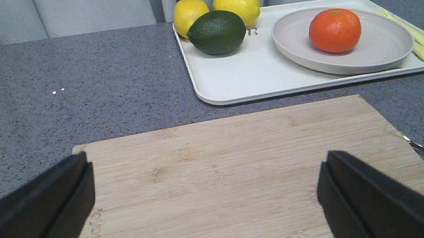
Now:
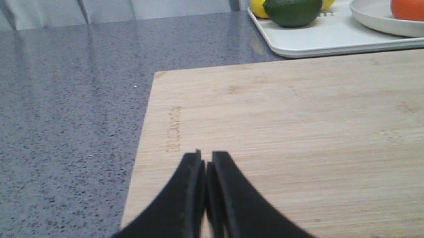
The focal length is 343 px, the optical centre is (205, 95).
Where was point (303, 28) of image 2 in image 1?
[228, 56]
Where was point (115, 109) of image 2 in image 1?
hidden
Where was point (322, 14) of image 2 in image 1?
[246, 33]
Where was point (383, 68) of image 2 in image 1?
[299, 131]
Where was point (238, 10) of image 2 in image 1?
[163, 21]
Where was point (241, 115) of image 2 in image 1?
[165, 220]
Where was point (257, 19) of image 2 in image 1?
[183, 41]
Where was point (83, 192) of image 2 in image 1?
out of view
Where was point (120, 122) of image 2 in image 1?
hidden
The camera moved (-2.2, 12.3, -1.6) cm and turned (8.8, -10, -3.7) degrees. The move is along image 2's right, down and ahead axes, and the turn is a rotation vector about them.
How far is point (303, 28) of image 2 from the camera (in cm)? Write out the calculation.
In image 1: (228, 56)
Lens distortion: small
Corrected for the turn = (228, 56) rotated by (-8.8, 10, 3.7) degrees = (290, 112)
Disparity in y = 112 − 28 = 84 px
Pixels from centre = 112 − 95 = 17 px
Depth = (focal length × move down − pixels from centre × move ahead) / disparity = (343 × 12.3 − 17 × (-1.6)) / 84 = (4218.9 − (-27.2)) / 84 = 4246.1 / 84 = 50.5 cm
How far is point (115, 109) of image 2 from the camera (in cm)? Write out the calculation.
In image 1: hidden, so can't triangulate
Depth ≈ 33.3 cm
